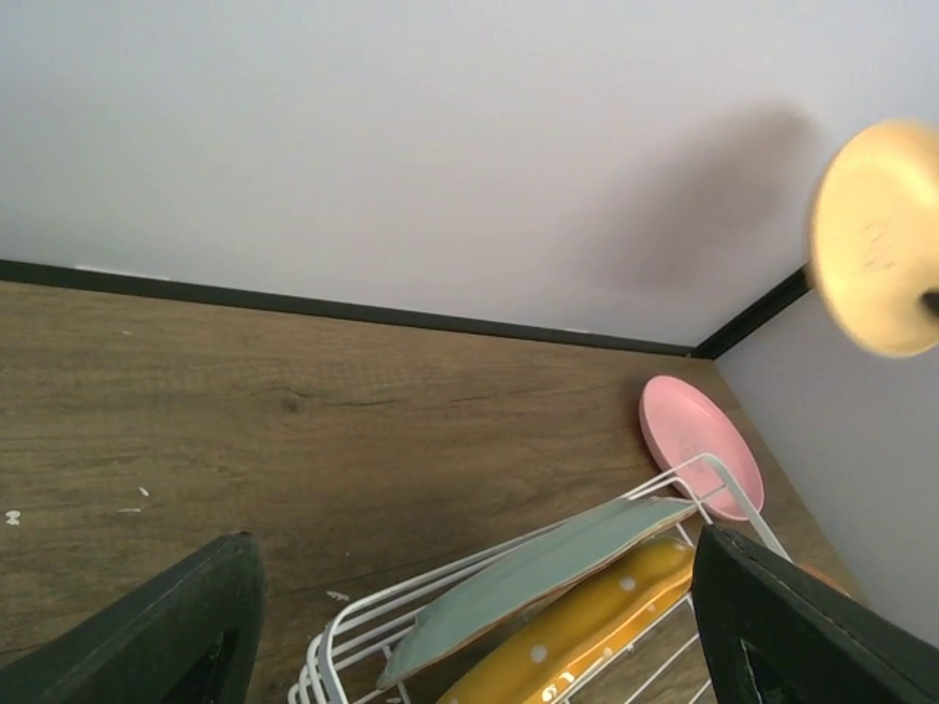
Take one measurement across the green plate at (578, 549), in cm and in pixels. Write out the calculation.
Real size ≈ 15.1 cm
Edges: (395, 650), (665, 498)
Size in the image = √((665 - 395)² + (650 - 498)²) = 310 px
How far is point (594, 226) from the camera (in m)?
0.610
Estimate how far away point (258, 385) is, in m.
0.430
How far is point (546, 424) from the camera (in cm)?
59.7
